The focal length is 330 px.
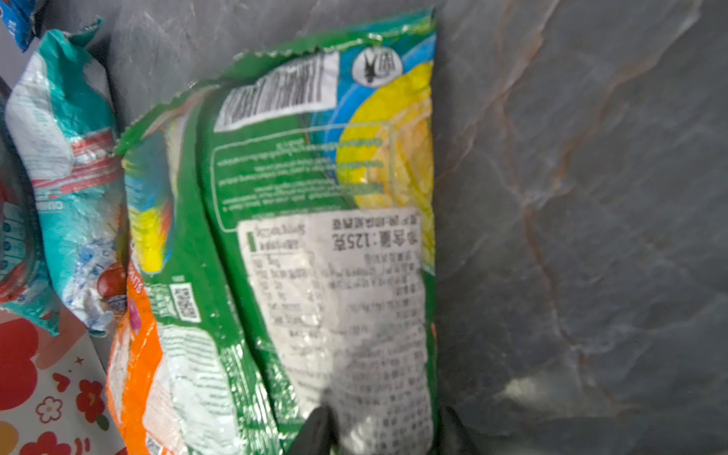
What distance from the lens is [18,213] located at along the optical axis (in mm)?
172

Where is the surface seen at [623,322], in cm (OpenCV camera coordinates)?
(5.6, 1.9, 6.8)

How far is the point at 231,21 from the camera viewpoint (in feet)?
0.41

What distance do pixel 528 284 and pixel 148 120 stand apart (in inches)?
4.71

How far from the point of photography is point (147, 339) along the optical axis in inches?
6.48

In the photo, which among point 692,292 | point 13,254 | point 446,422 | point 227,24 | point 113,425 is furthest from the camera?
point 113,425

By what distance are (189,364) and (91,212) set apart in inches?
4.32

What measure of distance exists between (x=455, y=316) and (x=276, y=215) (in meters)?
0.06

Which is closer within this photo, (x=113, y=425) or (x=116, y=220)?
(x=116, y=220)

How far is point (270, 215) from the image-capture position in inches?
3.19

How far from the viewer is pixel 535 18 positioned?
68 mm

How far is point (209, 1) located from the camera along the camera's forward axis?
12.8 centimetres

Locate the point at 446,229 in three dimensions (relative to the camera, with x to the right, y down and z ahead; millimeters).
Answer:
(23, 1, 89)

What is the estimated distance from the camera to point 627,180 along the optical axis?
0.06 metres

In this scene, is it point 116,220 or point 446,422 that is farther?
point 116,220

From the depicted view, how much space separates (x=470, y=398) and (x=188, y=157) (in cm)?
10.3

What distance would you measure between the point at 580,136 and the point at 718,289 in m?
0.04

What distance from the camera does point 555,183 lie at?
0.07 meters

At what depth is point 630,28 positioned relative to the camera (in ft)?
0.19

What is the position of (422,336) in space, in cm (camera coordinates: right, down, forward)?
(1.4, 2.5, 7.8)

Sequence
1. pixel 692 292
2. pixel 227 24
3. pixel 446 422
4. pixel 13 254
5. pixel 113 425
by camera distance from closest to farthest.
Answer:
pixel 692 292 < pixel 446 422 < pixel 227 24 < pixel 13 254 < pixel 113 425

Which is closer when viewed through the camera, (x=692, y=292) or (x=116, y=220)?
(x=692, y=292)

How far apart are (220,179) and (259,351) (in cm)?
4.4
